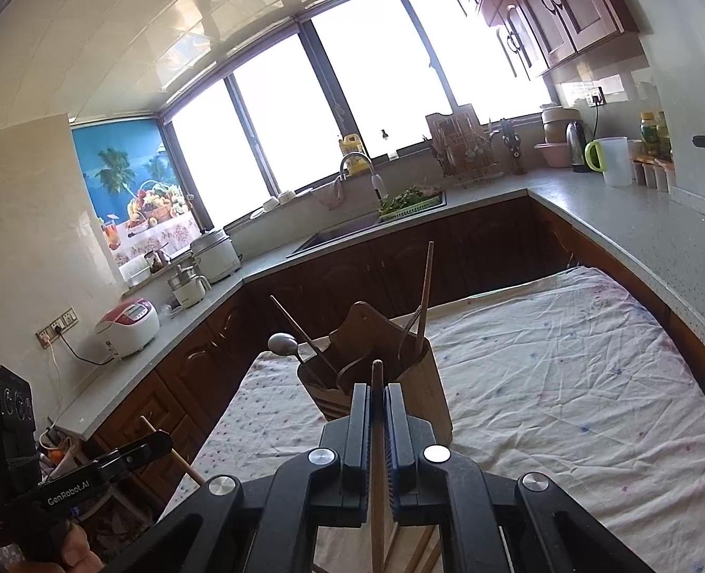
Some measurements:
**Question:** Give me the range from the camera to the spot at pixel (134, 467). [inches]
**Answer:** About 6.3 inches.

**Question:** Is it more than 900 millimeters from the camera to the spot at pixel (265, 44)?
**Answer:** yes

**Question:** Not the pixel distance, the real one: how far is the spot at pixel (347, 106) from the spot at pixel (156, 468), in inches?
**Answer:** Somewhere around 84.1 inches.

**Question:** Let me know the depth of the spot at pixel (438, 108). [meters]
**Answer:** Roughly 1.697 meters from the viewpoint.

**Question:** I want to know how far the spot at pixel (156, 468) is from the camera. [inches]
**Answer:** Looks like 34.7 inches.

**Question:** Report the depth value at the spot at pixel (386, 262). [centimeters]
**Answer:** I'd say 140.5 centimeters.

